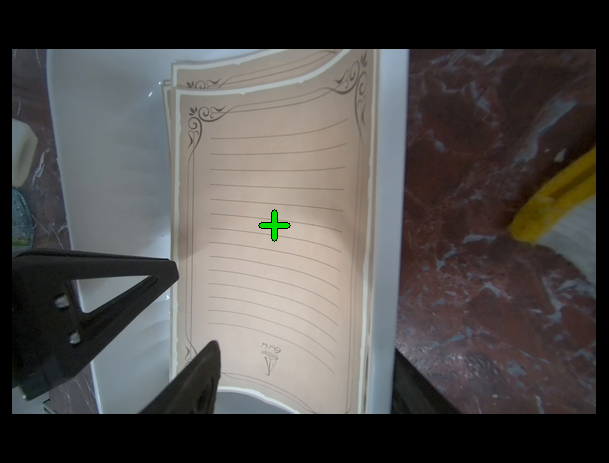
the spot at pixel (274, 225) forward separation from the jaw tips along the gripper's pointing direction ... 0.083m
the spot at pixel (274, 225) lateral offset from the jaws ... 0.019m left
